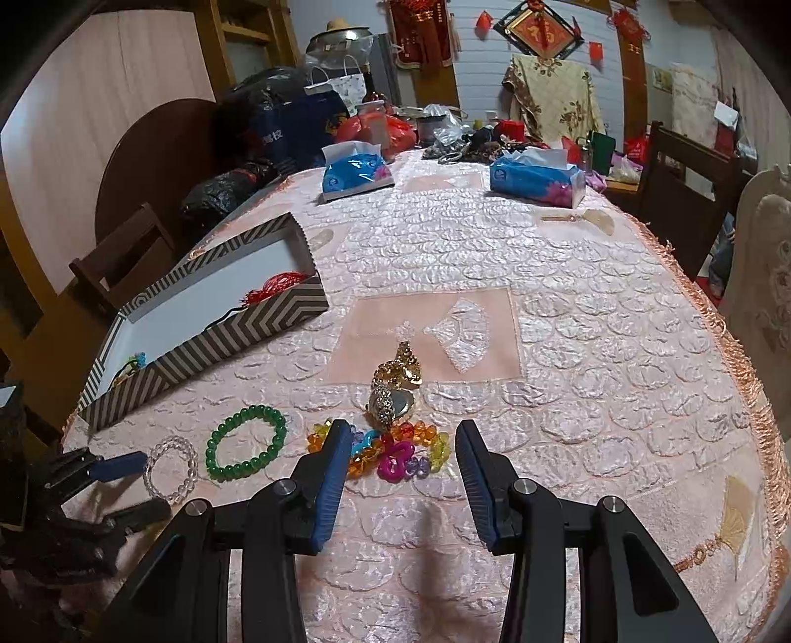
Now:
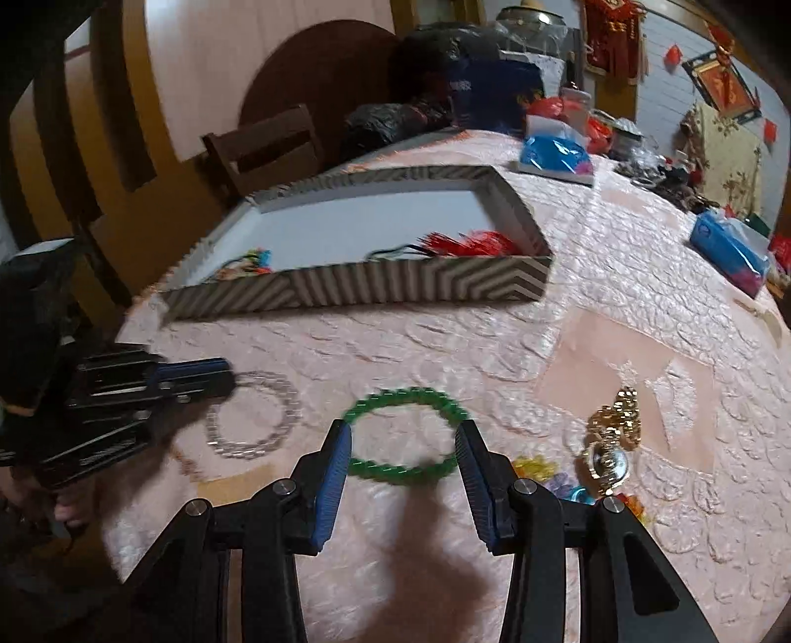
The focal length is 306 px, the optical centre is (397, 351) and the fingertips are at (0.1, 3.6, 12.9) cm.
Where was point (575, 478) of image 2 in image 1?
[368, 426]
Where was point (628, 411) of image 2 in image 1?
[404, 360]
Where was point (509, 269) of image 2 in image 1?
[289, 298]
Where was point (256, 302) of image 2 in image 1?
[143, 394]
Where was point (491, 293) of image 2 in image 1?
[287, 321]
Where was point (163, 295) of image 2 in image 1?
[81, 415]
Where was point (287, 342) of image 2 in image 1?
[168, 414]
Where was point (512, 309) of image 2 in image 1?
[307, 325]
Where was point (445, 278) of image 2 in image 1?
[249, 326]
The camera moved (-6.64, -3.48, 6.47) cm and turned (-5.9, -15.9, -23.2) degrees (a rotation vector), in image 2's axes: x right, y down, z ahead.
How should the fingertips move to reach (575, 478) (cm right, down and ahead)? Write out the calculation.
Same point in image 1: (368, 426)
Lens distortion: too large to triangulate
Estimated depth ≈ 11.8 cm
Right of the camera ≈ 8.4 cm
Down from the camera ≈ 6.0 cm
From the fingertips = (right, down, depth) − fingertips = (8.4, 6.0, 11.8) − (0.1, 3.6, 12.9) = (8.3, 2.4, -1.1) cm
Is that point where the fingertips would close? no
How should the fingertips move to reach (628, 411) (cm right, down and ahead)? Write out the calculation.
Same point in image 1: (404, 360)
Lens distortion: too large to triangulate
Estimated depth ≈ 13.2 cm
Right of the camera ≈ 12.8 cm
Down from the camera ≈ 3.4 cm
From the fingertips = (right, down, depth) − fingertips = (12.8, 3.4, 13.2) − (0.1, 3.6, 12.9) = (12.7, -0.2, 0.3) cm
Is that point where the fingertips would close? no
